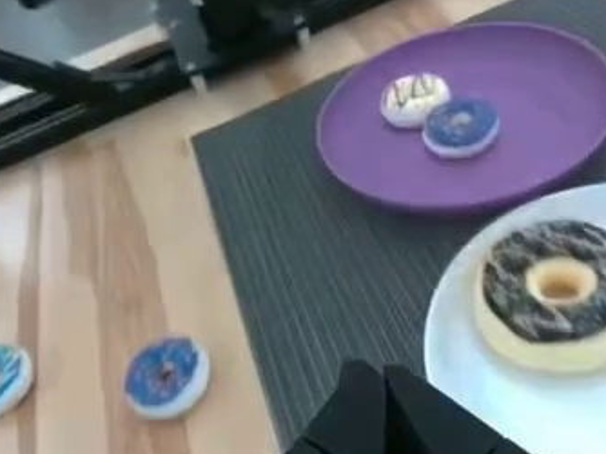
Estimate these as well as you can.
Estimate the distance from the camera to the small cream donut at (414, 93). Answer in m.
About 0.419 m.
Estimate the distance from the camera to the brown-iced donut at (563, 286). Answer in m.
About 0.278 m.
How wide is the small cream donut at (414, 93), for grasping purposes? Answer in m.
About 0.051 m.
